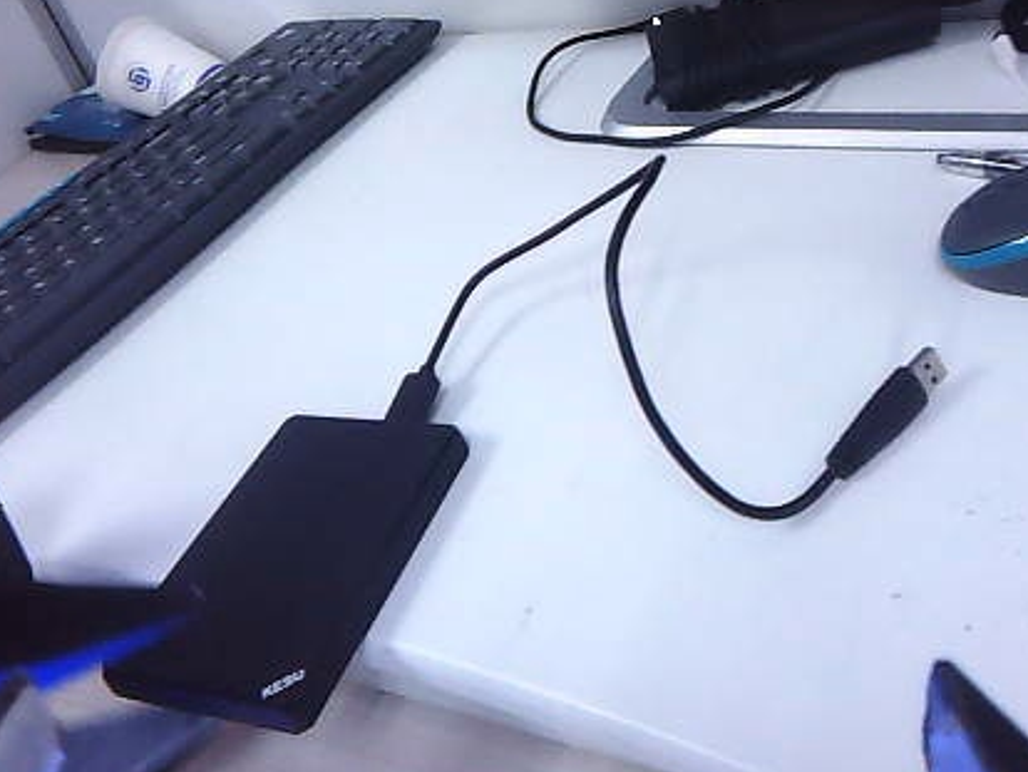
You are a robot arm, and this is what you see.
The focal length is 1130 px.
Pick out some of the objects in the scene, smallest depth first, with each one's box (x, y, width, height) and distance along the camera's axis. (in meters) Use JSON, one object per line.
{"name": "black USB cable", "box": [387, 156, 559, 365], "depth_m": 0.373}
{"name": "white paper cup", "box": [97, 17, 126, 100], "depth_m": 0.859}

